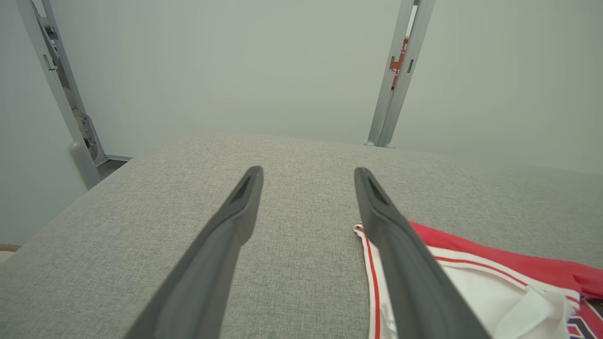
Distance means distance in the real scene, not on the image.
For the log: distance between the point at (542, 287) and the point at (316, 255)?
Roughly 20.8cm.

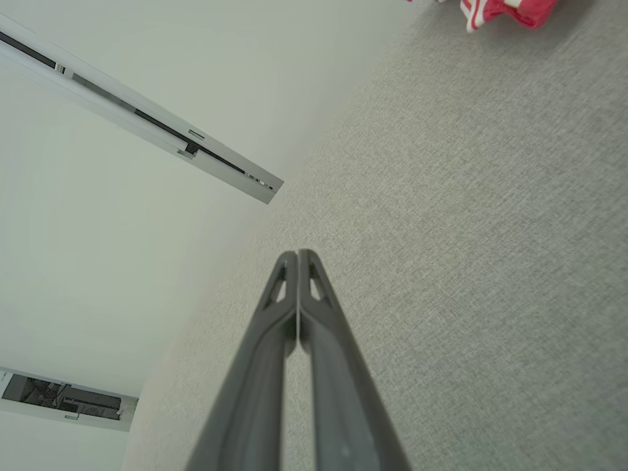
For the log: distance between the point at (28, 113) and the point at (566, 137)?
Roughly 86.5cm.

